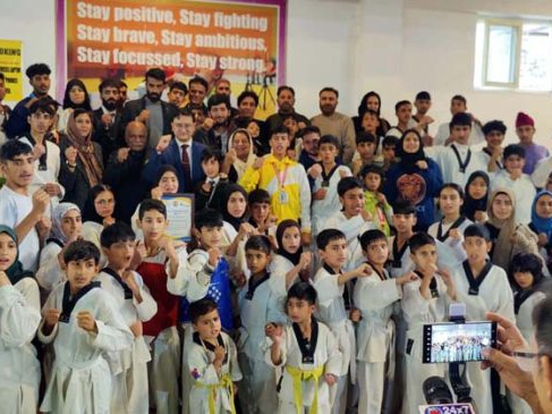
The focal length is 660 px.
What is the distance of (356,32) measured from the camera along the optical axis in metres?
8.37

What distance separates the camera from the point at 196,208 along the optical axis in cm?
480

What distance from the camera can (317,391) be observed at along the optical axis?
3.94 metres

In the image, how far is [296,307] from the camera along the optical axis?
391 centimetres

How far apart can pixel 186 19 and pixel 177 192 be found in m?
3.77

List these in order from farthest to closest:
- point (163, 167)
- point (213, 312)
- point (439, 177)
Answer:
point (439, 177)
point (163, 167)
point (213, 312)

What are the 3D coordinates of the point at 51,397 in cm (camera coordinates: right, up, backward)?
(-114, -96, -333)

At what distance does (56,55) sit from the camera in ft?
24.1

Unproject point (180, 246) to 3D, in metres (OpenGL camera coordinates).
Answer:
(-0.58, -0.24, -4.02)

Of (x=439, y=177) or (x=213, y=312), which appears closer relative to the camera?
(x=213, y=312)

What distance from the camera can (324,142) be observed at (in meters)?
5.44

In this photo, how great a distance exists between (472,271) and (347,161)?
2.35 metres

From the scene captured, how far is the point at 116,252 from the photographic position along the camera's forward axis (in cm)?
367

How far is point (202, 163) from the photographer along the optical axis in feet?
16.1

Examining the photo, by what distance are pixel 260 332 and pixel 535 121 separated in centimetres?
666

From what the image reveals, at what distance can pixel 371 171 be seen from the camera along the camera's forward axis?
17.2 ft

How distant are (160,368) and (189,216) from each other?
0.95 meters

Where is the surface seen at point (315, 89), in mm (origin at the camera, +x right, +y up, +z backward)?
(496, 1478, -8317)

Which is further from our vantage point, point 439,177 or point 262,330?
point 439,177

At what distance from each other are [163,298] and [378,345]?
1401 millimetres

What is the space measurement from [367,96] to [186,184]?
116 inches

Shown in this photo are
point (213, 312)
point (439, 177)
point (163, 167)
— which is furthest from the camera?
point (439, 177)

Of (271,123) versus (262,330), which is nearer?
(262,330)
